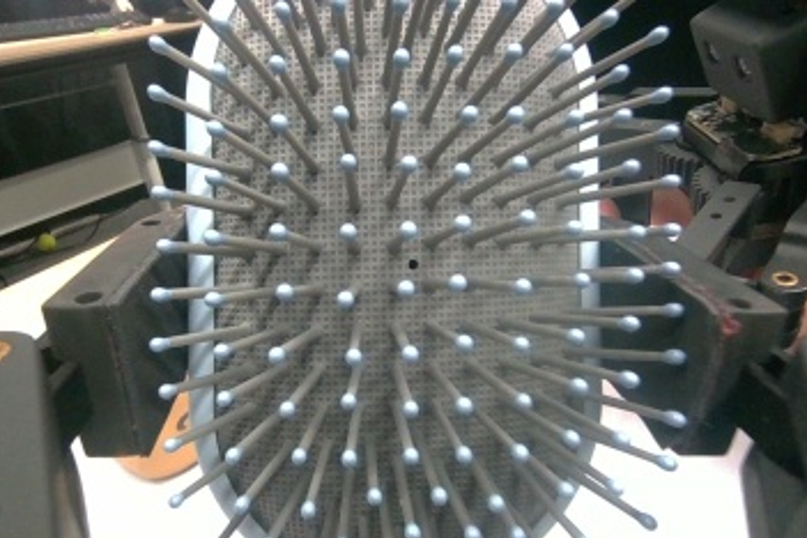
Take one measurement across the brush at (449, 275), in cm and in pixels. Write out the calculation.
Actual size ≈ 8.1 cm
Edges: (191, 275), (672, 275)
Size in the image = 672 - 191 = 481 px
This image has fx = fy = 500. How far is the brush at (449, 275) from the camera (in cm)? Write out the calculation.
Distance from the camera = focal length · actual size / size in the image = 500 · 8.1 / 481 = 8.4 cm
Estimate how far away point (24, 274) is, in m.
1.76
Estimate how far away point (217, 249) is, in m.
0.08
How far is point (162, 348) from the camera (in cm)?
7.7
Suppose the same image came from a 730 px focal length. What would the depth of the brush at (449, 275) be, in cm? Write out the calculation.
Distance from the camera = focal length · actual size / size in the image = 730 · 8.1 / 481 = 12.3 cm
